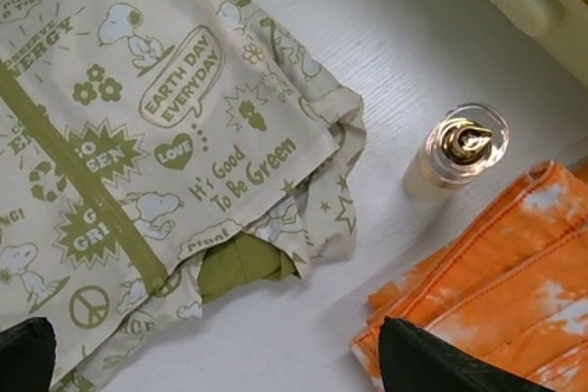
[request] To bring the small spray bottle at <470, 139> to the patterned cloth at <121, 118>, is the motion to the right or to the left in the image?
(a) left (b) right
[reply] (a) left
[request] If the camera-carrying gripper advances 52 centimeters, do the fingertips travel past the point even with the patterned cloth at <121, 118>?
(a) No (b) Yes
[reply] (b) Yes
